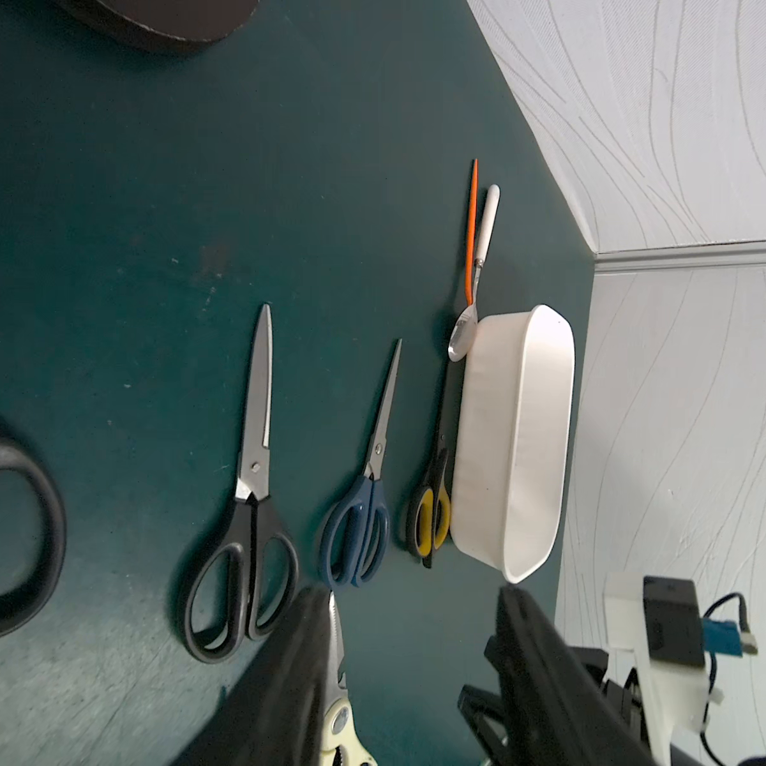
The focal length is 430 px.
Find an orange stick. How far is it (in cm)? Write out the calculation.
Location: (471, 293)
Edge pixels: (468, 304), (474, 160)
Apparent size = √((474 - 468)² + (304 - 160)²) = 144 px
Actual size ≈ 12.7 cm
Distance from the camera = focal length · actual size / apparent size = 430 · 12.7 / 144 = 37.9 cm
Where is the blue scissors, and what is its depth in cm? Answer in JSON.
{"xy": [360, 512], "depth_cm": 29.4}
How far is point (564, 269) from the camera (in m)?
0.65
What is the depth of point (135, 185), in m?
0.18
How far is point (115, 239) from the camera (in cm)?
17.3
